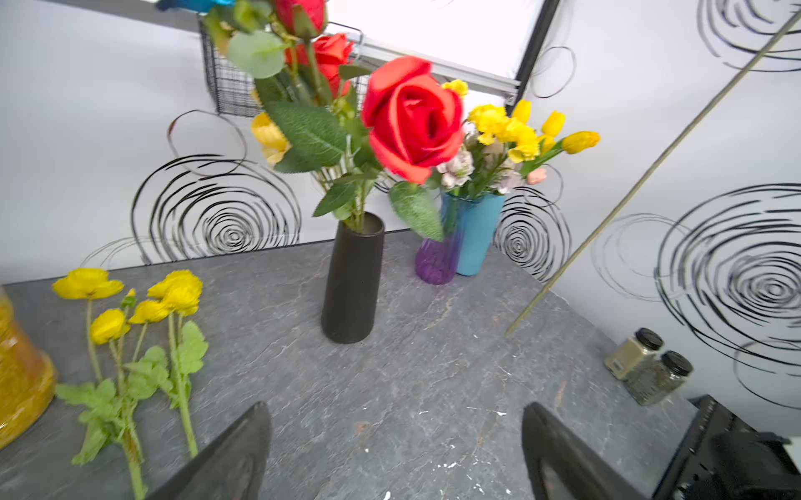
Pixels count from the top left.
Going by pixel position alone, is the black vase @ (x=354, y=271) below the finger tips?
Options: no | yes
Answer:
no
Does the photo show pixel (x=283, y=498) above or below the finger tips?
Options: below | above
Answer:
below
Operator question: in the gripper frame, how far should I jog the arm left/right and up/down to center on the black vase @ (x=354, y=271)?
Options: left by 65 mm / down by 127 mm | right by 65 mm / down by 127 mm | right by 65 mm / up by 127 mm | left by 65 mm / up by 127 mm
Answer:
left by 65 mm / down by 127 mm
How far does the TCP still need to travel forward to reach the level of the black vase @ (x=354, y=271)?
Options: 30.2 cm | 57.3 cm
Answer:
30.2 cm
